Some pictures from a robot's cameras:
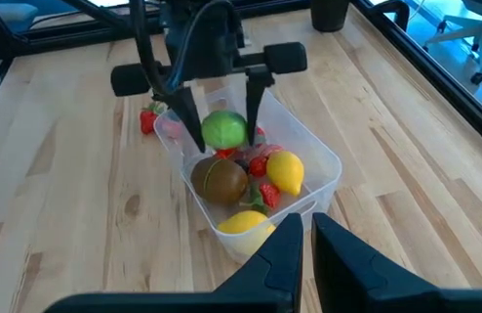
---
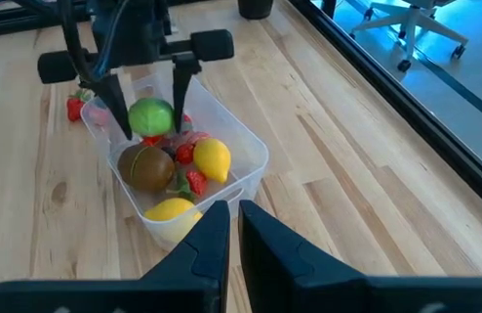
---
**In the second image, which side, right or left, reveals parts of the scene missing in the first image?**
Right

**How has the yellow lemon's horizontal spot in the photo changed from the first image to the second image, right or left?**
Left

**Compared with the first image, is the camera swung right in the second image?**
Yes

